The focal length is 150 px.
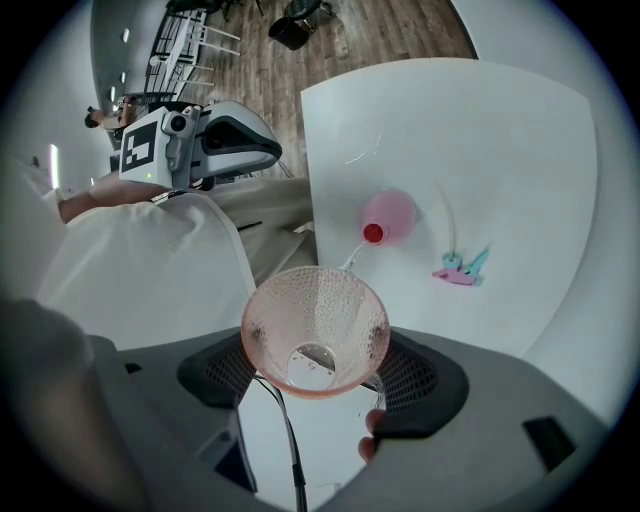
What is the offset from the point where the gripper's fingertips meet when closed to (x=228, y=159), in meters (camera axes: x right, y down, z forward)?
(-0.081, -0.148, 0.017)

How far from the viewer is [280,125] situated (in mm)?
1112

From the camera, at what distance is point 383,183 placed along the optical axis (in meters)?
0.244

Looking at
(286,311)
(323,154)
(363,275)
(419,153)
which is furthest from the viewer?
(363,275)

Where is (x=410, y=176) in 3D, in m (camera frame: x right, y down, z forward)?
(0.156, -0.132, 0.214)

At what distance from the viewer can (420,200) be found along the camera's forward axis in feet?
0.721

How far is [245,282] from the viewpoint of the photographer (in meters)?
0.240

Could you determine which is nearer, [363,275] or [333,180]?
[333,180]

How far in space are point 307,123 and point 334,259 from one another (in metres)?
0.319

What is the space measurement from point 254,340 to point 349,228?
0.286 metres

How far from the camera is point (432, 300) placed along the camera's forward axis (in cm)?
26.6

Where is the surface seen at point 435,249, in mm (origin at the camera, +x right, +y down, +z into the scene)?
(212, -10, 233)

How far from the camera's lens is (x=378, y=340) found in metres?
0.068

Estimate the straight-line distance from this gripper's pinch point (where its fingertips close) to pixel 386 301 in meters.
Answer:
0.287

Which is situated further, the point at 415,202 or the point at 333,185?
the point at 333,185

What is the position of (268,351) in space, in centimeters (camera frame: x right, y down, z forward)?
(-2.9, 5.8, 8.0)

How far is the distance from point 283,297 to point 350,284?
0.127ft

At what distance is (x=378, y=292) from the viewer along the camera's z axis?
1.098 ft

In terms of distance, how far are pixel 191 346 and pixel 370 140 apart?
333 millimetres

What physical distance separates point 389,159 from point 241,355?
313 millimetres

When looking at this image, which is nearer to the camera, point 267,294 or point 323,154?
point 267,294

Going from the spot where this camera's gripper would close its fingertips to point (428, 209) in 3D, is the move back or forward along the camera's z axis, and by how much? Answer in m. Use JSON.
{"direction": "forward", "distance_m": 0.110}

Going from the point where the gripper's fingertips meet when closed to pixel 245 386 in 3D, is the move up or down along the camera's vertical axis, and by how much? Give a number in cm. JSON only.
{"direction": "down", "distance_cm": 2.1}

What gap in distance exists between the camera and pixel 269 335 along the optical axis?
0.270 feet

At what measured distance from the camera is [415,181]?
213 millimetres

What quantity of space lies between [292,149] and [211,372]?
1480mm

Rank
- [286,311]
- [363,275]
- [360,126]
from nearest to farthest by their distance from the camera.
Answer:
[286,311]
[360,126]
[363,275]
